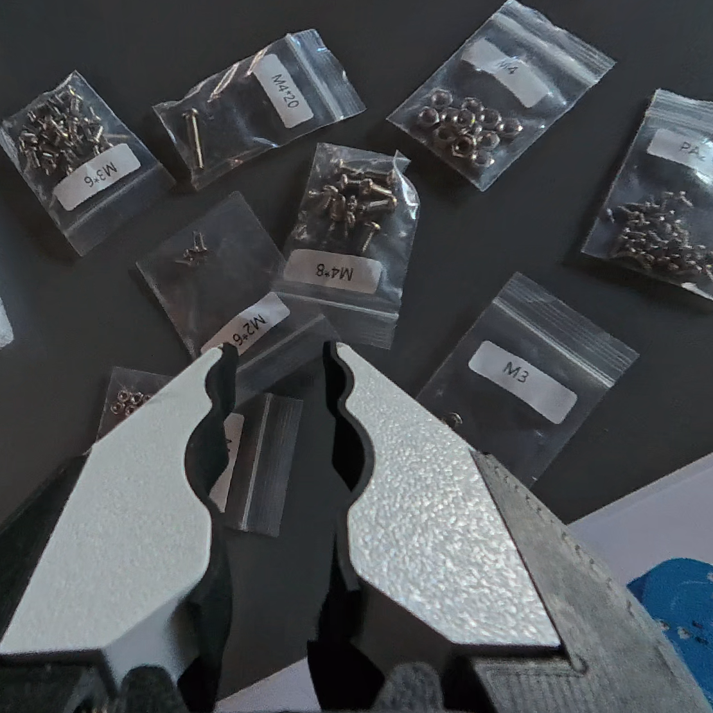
how far away is the surface at x=291, y=9 from the camera in this shot
Measure in centimeters. A rough figure will do. about 19 centimeters
What's the distance to the surface at x=329, y=508 from the camera position in centimeters? A rough figure will do. about 15 centimeters
Need to know the nearer one: the surface at x=121, y=282 or the surface at x=151, y=495. the surface at x=151, y=495
Estimate the camera's range to the surface at x=196, y=119. Measure in centimeters. A rough figure will do. about 18 centimeters
how about the surface at x=649, y=461, is it farther than 40 centimeters from the camera no
